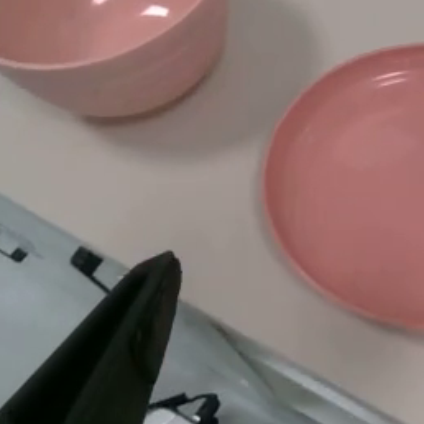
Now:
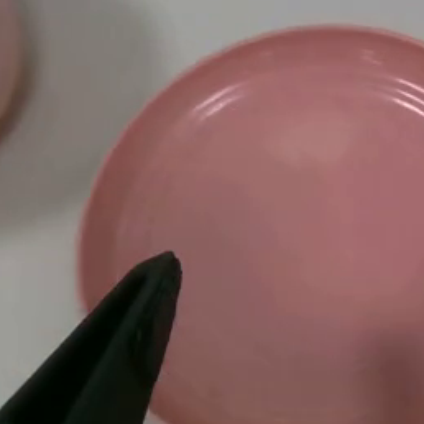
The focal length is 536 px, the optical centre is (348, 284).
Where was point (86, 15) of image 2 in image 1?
[266, 15]
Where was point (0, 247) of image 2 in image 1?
[190, 170]
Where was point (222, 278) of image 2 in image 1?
[361, 214]
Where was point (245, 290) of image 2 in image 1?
[378, 224]
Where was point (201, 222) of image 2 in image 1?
[348, 173]
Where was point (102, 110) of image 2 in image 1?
[276, 85]
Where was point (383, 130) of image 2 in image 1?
out of view
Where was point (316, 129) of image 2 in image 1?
out of view
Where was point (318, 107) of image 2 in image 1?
out of view
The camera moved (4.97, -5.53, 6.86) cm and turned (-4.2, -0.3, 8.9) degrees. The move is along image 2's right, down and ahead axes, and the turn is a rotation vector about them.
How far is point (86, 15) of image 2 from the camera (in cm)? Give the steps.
In image 1: (266, 15)
Lens distortion: small
Without the rotation = (266, 15) rotated by (4.2, 0.3, -8.9) degrees = (220, -19)
Shift in x = 220 - 86 = 134 px
Pixels from centre = 220 - 348 = -128 px
Depth = (focal length * move right - pixels from centre * move ahead) / shift = (536 * 4.97 - (-128) * 6.86) / 134 = (2663.92 - (-878.08)) / 134 = 3542 / 134 = 26.4 cm
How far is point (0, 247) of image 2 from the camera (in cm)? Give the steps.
In image 1: (190, 170)
Lens distortion: small
Without the rotation = (190, 170) rotated by (4.2, 0.3, -8.9) degrees = (171, 155)
Shift in x = 171 - 0 = 171 px
Pixels from centre = 171 - 348 = -177 px
Depth = (focal length * move right - pixels from centre * move ahead) / shift = (536 * 4.97 - (-177) * 6.86) / 171 = (2663.92 - (-1214.22)) / 171 = 3878.14 / 171 = 22.7 cm
